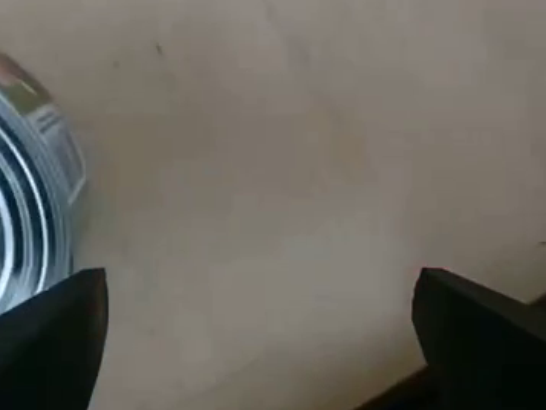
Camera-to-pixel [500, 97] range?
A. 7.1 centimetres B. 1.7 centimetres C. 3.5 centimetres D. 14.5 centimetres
D
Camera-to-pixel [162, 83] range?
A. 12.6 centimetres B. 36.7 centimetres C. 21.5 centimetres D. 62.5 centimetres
A
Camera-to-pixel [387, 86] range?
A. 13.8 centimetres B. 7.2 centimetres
A
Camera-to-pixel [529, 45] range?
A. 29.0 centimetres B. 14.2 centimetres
B
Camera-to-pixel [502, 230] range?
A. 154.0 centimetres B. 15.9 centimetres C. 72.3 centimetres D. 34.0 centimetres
B
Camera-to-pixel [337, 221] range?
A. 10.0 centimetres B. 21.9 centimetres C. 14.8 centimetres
C
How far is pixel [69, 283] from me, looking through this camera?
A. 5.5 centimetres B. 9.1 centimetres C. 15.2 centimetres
B
